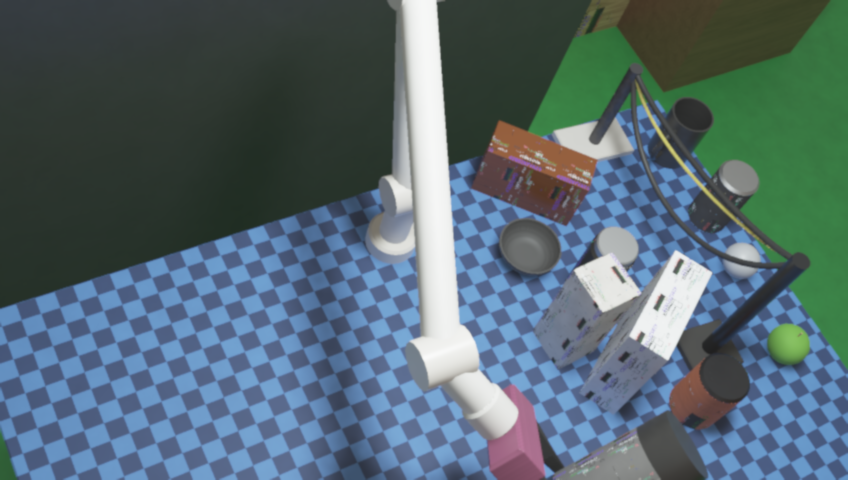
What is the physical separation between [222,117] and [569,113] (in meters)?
1.535

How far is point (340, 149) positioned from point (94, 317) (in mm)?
666

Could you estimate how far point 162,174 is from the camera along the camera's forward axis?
169.1cm

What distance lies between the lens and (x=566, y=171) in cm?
151.6

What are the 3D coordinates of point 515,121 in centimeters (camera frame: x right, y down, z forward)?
(19.2, -24.9, 214.0)

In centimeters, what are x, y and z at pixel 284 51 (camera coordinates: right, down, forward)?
(-21.5, -29.0, 156.5)

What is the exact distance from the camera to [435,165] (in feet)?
3.714

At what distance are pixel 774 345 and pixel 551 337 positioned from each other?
351mm

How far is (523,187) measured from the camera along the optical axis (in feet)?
5.081

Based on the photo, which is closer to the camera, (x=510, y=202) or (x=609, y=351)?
(x=609, y=351)

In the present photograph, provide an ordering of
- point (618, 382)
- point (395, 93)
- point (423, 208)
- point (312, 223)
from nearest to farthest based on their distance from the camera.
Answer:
1. point (423, 208)
2. point (395, 93)
3. point (618, 382)
4. point (312, 223)

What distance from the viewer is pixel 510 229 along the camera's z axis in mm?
1547

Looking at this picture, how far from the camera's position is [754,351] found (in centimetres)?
154.8

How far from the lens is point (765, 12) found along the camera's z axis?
2936 millimetres

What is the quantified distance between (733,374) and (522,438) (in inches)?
16.51

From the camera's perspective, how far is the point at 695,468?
1.131 meters

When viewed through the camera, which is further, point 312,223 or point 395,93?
point 312,223
